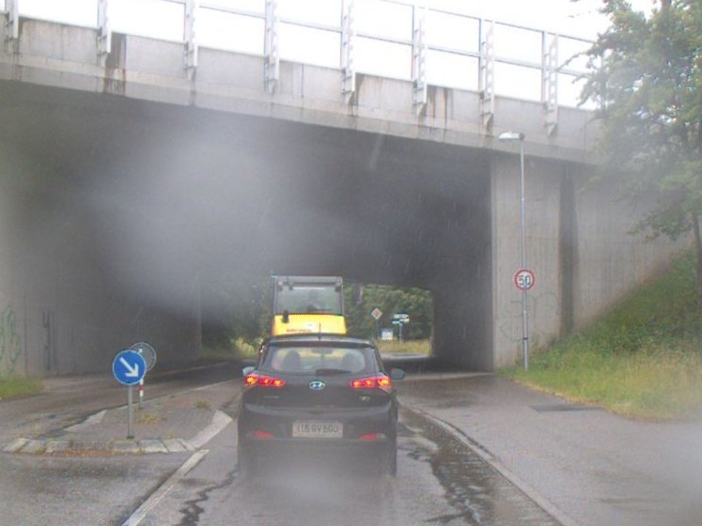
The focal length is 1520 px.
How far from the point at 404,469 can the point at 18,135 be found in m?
30.9

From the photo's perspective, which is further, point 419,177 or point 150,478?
point 419,177

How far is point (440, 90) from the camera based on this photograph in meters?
45.7

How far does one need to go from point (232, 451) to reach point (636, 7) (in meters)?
8.69

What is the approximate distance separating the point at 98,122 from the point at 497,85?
40.4ft

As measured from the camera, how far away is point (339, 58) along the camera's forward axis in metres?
43.8

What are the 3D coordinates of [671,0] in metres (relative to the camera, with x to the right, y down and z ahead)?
(2.66, -2.07, 12.70)

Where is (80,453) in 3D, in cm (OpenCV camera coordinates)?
(-334, 223, 1862)

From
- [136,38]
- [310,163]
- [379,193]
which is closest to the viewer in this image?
[136,38]

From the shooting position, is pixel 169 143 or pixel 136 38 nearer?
pixel 136 38

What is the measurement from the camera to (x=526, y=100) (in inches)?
1868

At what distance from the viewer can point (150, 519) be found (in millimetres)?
19021

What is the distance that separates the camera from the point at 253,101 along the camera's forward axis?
138 ft

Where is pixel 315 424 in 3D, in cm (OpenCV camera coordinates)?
(-36, 157, 1546)

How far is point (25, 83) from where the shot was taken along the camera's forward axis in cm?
3861

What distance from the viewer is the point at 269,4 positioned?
140ft

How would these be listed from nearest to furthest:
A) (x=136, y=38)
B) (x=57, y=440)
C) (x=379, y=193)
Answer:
(x=57, y=440) < (x=136, y=38) < (x=379, y=193)

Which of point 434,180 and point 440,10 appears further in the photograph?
point 434,180

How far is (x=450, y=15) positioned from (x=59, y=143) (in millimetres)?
12286

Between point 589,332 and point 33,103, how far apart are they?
1806cm

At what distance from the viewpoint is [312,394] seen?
15493mm

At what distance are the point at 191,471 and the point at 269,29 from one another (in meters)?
25.0

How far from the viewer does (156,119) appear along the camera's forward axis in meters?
42.7
